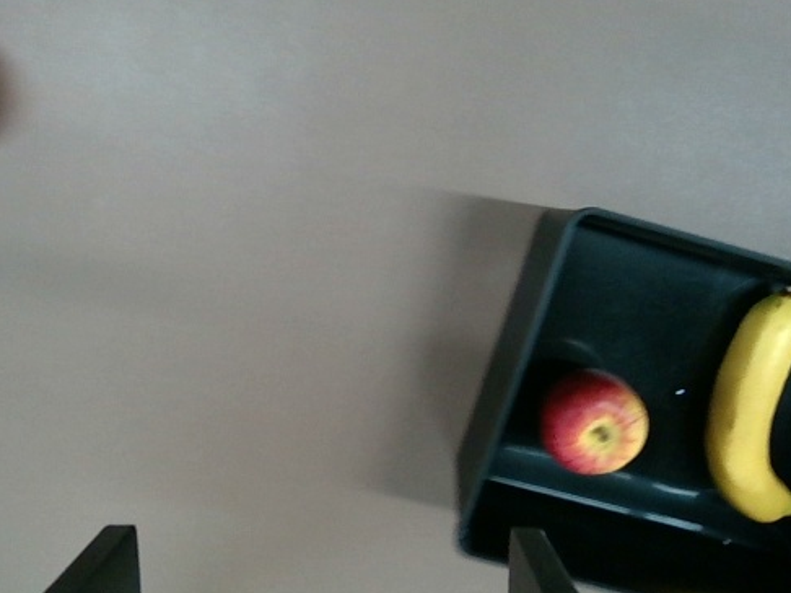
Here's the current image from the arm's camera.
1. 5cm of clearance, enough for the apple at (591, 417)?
No
